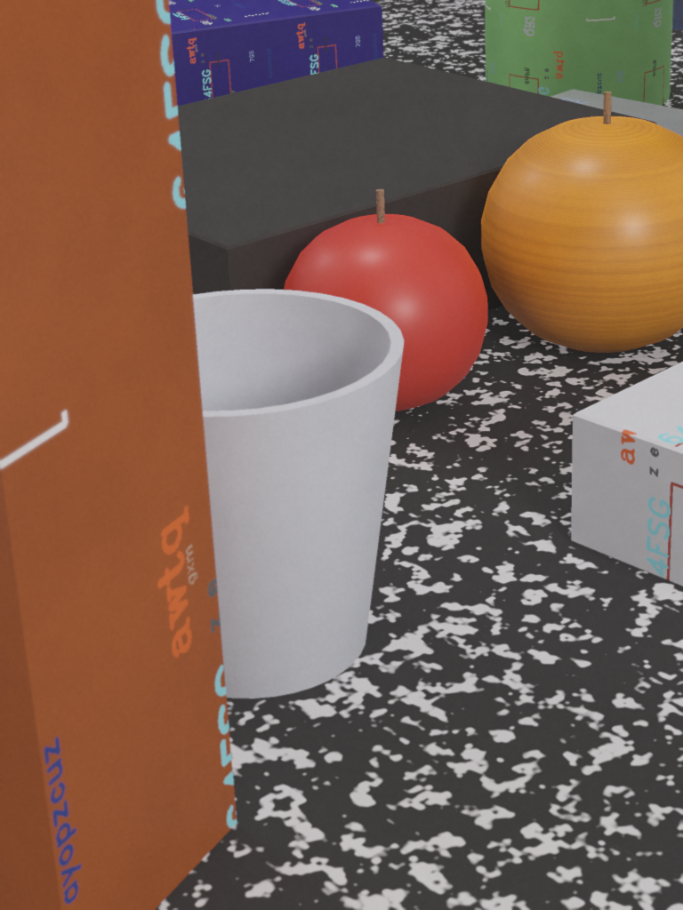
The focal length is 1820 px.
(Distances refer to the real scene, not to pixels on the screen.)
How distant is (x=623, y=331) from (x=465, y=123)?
137mm

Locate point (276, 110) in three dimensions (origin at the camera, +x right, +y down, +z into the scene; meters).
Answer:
(-0.026, -0.135, 0.711)

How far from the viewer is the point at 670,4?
85.9 centimetres

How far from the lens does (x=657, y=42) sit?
855 millimetres

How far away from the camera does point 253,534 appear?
1.328 feet

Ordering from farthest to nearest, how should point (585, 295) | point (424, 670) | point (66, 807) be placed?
point (585, 295) > point (424, 670) > point (66, 807)

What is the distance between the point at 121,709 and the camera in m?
0.338

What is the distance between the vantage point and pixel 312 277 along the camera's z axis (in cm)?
54.7

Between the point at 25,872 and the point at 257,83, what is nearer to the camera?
the point at 25,872

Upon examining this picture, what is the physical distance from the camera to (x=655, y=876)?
1.201ft

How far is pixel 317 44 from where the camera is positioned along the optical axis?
82.5 centimetres

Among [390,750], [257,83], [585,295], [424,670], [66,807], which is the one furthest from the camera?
[257,83]

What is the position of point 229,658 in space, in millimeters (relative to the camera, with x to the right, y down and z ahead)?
(-26, 48, 425)

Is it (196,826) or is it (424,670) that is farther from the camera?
(424,670)

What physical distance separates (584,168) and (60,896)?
32.2cm

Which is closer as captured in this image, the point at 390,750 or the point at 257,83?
the point at 390,750

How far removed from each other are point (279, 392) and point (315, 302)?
2.6 cm

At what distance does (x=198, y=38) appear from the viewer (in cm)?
80.2

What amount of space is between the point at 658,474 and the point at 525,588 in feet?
0.149

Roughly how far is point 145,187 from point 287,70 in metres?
0.524

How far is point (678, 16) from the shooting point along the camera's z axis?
4.046 meters

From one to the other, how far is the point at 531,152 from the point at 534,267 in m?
0.039

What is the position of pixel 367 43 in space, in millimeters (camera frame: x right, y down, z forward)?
(12, -188, 834)
